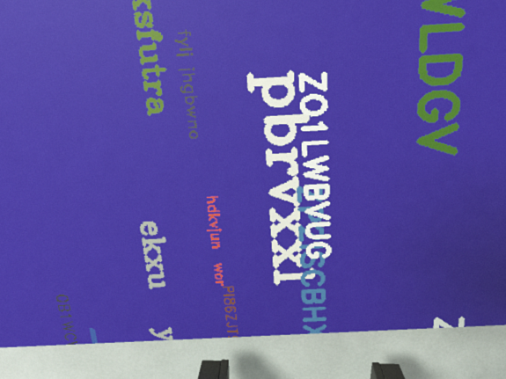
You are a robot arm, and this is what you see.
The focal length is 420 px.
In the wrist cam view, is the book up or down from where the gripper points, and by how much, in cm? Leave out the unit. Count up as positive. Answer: +7.2
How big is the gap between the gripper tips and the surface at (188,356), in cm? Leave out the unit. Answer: 3.6
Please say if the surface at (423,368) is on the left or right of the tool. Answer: right
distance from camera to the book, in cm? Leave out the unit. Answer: 9.8
